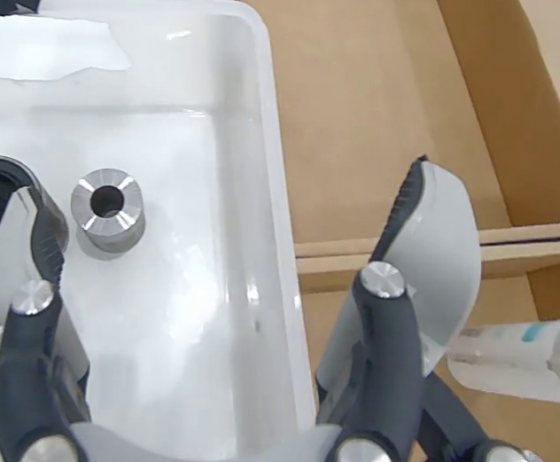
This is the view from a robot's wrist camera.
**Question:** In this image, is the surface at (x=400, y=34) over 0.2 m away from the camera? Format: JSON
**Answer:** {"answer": true}

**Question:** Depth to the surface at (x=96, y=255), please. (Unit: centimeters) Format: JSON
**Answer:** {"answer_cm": 26.0}

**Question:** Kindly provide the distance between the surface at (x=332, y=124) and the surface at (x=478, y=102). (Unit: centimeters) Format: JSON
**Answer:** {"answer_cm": 12.9}

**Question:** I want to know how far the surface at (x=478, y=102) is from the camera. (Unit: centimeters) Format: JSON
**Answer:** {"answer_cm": 35.1}

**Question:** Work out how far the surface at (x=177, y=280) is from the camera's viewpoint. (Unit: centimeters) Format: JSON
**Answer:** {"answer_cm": 27.0}

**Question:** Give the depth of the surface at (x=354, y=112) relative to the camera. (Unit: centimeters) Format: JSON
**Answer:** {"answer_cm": 32.7}

